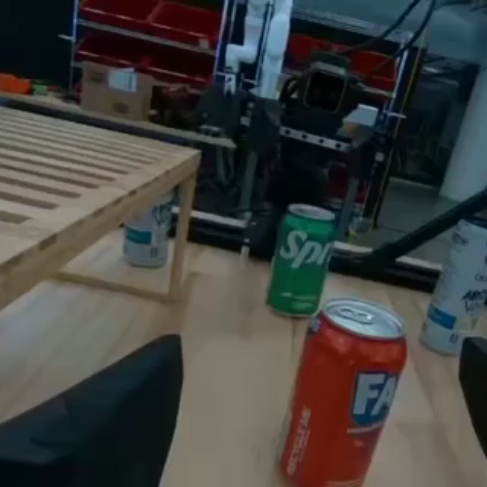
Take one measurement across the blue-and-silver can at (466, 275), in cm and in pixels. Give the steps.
Physical size ≈ 15.6 cm
Opposite edges: (442, 351), (485, 221)
Size in pixels = √((485 - 442)² + (351 - 221)²) = 137 px
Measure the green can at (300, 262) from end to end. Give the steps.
Physical size ≈ 12.9 cm
Opposite edges: (290, 315), (312, 205)
Size in pixels = √((312 - 290)² + (315 - 205)²) = 112 px
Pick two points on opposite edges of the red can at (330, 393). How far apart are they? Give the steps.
Physical size ≈ 6.1 cm
Opposite edges: (296, 383), (389, 411)
Size in pixels = √((389 - 296)² + (411 - 383)²) = 97 px
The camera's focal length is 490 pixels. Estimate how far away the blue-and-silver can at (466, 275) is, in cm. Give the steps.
Distance from the camera = focal length × physical size / size in pixels = 490 × 15.6 / 137 = 55.8 cm
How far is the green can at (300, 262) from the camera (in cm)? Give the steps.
Distance from the camera = focal length × physical size / size in pixels = 490 × 12.9 / 112 = 56.4 cm
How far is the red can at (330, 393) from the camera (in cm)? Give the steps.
Distance from the camera = focal length × physical size / size in pixels = 490 × 6.1 / 97 = 30.8 cm
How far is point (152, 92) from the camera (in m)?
3.739
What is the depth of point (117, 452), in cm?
7.2
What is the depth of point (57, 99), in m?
3.709
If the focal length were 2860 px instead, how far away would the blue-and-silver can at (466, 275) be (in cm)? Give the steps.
Distance from the camera = focal length × physical size / size in pixels = 2860 × 15.6 / 137 = 325.7 cm
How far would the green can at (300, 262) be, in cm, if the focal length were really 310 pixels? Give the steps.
Distance from the camera = focal length × physical size / size in pixels = 310 × 12.9 / 112 = 35.7 cm
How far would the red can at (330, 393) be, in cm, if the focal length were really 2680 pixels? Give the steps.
Distance from the camera = focal length × physical size / size in pixels = 2680 × 6.1 / 97 = 168.5 cm
